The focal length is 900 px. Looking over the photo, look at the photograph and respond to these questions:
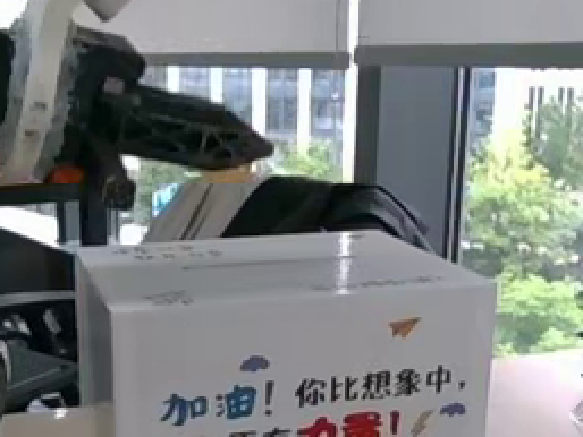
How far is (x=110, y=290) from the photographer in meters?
0.36

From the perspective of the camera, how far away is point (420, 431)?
384 millimetres

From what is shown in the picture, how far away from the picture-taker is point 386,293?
14.73 inches

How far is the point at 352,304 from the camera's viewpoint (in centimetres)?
37.0

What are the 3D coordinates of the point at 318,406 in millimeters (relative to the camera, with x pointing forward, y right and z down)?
(370, 11, 78)

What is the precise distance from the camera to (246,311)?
35.8cm

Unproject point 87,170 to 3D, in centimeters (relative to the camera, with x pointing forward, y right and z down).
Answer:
(37.2, -8.5, -2.0)

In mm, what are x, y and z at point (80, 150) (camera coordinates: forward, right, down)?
(364, -86, -28)

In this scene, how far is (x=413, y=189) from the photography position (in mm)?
1046

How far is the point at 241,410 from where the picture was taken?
0.36m

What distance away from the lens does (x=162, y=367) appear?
0.35 m

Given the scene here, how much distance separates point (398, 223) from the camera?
0.88 metres
